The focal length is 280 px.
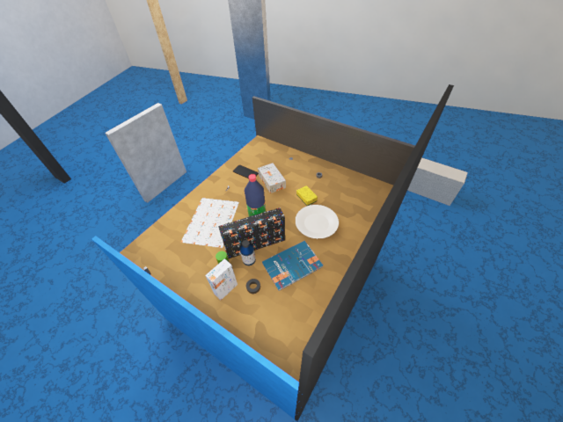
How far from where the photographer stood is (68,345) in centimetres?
180.4

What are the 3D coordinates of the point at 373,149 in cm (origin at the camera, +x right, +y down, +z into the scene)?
(49.1, -33.1, 149.9)

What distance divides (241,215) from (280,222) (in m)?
0.30

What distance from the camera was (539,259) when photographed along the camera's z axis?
212.2 cm

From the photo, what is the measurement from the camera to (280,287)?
1180 millimetres

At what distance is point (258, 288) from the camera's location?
1.17m

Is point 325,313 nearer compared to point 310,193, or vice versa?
point 325,313

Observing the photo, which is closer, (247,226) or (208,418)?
(247,226)

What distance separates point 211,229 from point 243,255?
293 mm

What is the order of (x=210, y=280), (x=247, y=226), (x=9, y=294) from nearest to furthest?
(x=210, y=280), (x=247, y=226), (x=9, y=294)

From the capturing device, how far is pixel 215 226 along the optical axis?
1.42m

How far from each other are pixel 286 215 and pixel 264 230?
0.814ft

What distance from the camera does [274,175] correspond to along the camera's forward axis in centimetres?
157.4

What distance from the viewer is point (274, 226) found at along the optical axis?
1239mm

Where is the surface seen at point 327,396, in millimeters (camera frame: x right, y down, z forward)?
(262, 1049, 1590)

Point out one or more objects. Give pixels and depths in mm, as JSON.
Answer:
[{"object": "bottle", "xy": [254, 197], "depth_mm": 1230}, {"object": "box", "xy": [222, 279], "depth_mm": 1083}]

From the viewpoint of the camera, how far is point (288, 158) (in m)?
1.76

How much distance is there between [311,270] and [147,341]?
1289 millimetres
